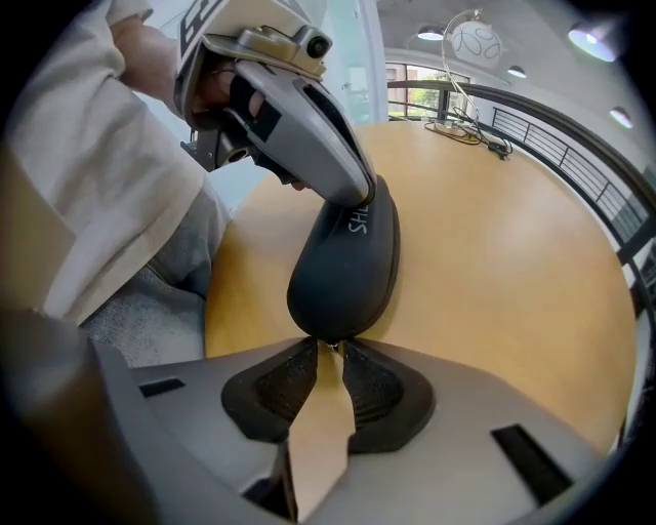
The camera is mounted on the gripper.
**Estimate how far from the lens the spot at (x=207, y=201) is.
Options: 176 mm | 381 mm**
176 mm

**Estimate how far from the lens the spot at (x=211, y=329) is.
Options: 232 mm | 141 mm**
141 mm

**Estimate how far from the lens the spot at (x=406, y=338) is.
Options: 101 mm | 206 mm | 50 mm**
101 mm

